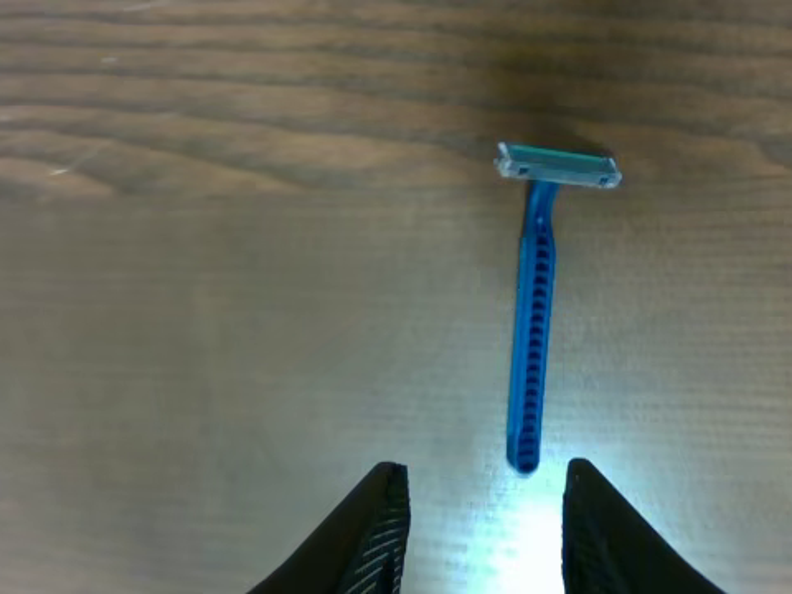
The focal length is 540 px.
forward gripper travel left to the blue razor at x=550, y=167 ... 10 cm
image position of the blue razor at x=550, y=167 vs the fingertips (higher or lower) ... higher
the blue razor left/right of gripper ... right
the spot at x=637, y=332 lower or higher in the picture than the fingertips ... higher
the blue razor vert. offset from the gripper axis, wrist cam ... up by 3 cm
